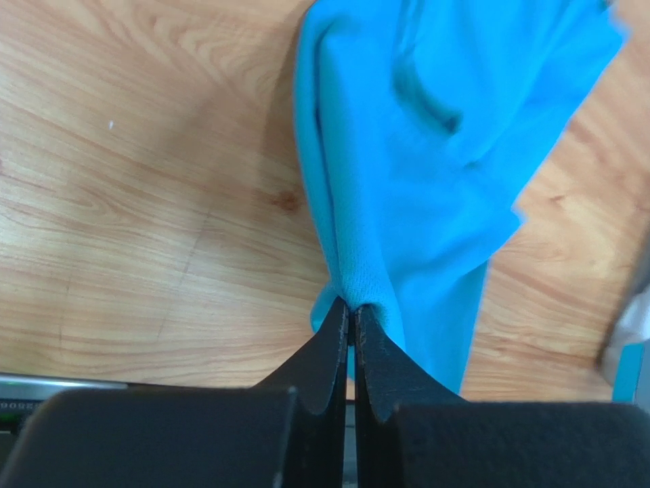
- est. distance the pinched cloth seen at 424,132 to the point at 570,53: 16.2 centimetres
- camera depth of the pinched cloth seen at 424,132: 28.7 centimetres
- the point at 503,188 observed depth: 32.9 centimetres
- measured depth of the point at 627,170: 43.2 centimetres
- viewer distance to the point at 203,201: 22.9 centimetres
